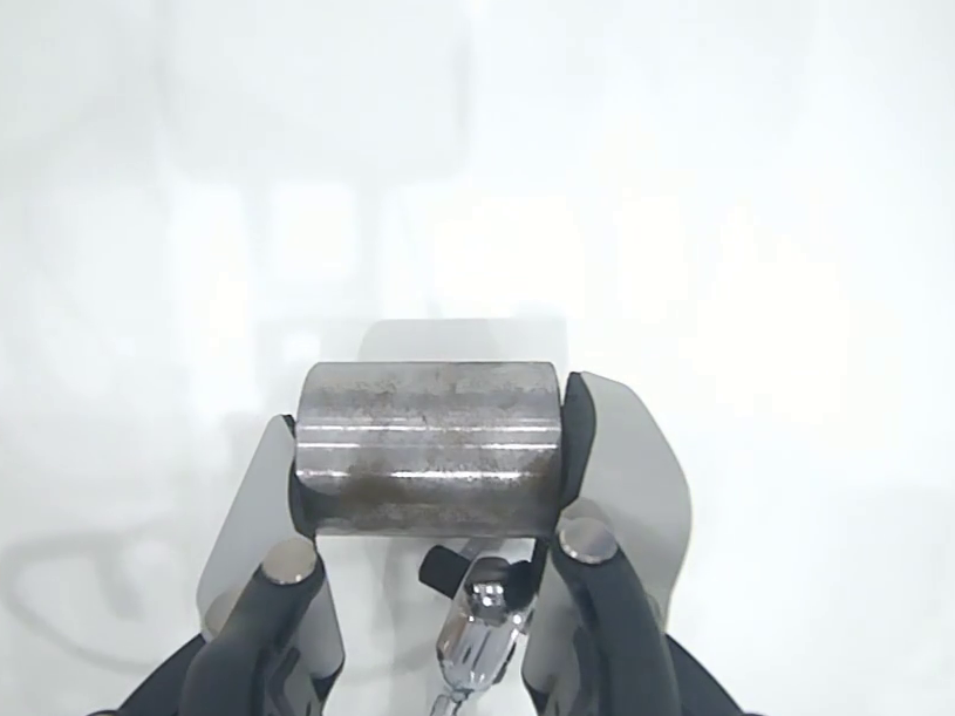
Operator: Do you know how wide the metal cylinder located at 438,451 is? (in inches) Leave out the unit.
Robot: 1.4
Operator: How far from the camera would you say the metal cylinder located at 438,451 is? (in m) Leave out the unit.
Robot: 0.112
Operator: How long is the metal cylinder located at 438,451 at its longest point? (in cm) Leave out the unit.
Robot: 5.2
